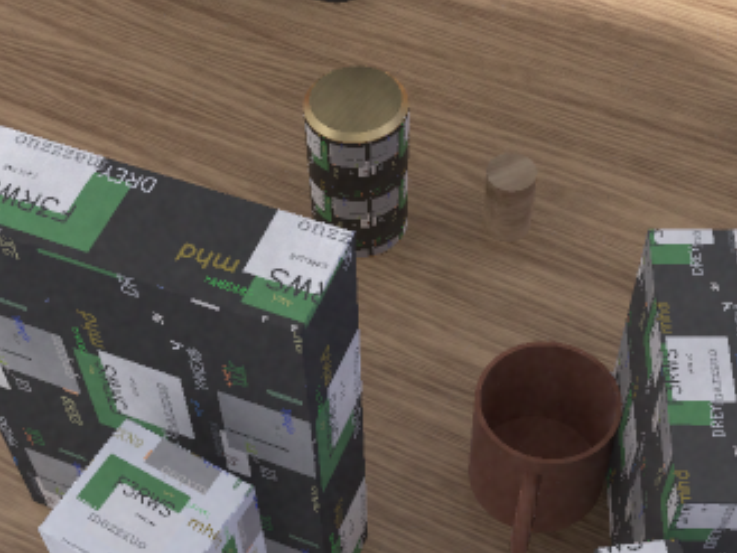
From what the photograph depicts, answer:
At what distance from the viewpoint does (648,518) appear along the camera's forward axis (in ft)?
2.211

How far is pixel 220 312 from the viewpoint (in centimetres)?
55.3

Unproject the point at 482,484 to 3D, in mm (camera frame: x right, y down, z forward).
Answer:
(68, 123, 792)

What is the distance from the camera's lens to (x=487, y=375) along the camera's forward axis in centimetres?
77.2

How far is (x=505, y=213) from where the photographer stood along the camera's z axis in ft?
2.993

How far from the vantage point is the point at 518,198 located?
0.900 m

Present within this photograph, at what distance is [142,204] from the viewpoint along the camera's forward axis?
0.584m

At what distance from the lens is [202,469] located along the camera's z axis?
0.588 m

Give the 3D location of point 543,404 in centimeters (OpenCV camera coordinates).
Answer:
(10.7, 7.9, 83.2)

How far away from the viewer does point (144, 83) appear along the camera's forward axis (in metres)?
1.038

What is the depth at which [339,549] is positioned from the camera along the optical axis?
0.734 metres
